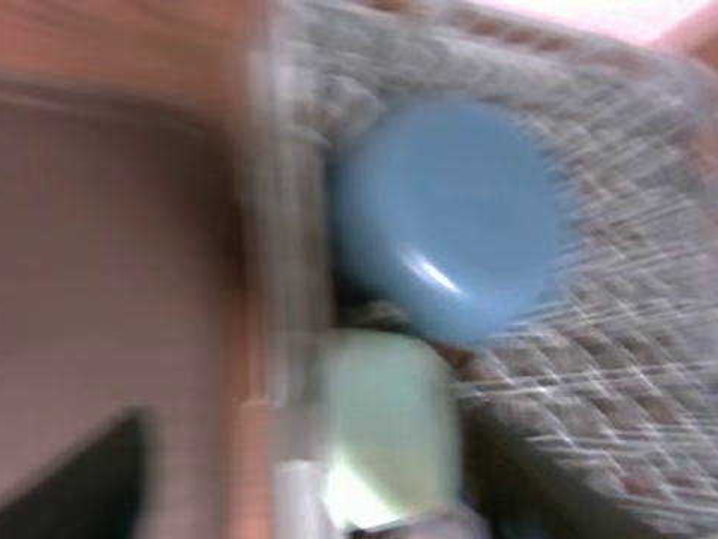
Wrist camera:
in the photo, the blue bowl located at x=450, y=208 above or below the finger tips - Above
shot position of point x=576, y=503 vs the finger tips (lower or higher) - Lower
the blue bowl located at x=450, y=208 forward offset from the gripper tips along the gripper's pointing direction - 25cm
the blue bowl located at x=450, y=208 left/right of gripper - Right
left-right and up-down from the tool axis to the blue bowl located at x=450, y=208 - 10cm to the right, 3cm down
